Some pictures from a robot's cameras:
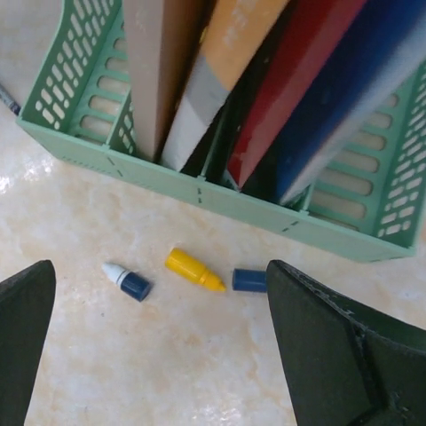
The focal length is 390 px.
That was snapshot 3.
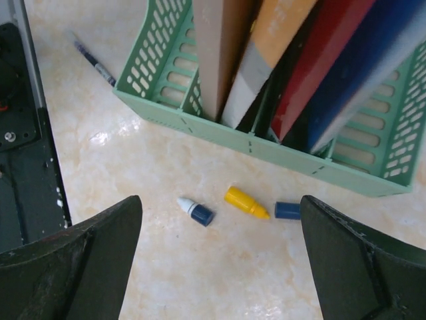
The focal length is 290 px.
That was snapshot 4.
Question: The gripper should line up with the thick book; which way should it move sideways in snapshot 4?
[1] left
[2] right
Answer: 2

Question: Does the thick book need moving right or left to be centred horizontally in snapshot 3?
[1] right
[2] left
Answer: 2

